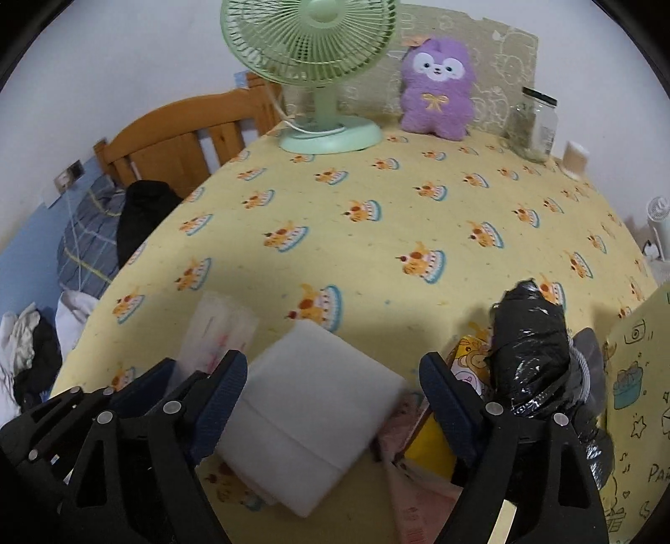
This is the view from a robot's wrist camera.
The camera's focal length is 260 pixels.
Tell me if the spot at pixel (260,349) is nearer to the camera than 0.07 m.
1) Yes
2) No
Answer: 2
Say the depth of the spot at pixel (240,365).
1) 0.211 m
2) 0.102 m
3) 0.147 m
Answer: 2
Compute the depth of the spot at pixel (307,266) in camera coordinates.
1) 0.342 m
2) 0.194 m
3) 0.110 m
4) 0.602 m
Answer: 2
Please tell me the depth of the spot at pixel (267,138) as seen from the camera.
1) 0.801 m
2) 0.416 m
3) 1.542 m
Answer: 2
